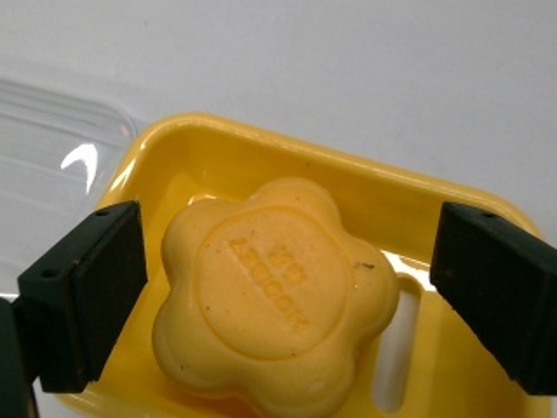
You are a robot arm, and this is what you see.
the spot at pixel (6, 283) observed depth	13 cm.
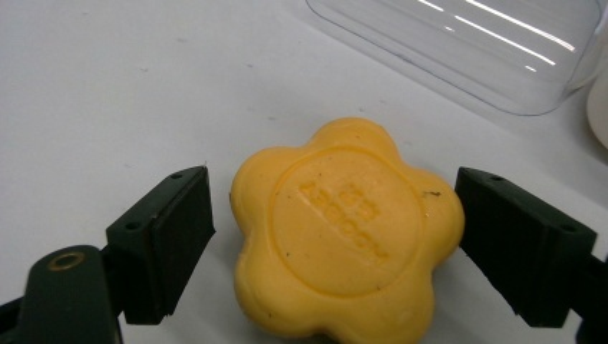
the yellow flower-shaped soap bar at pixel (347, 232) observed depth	7 cm.
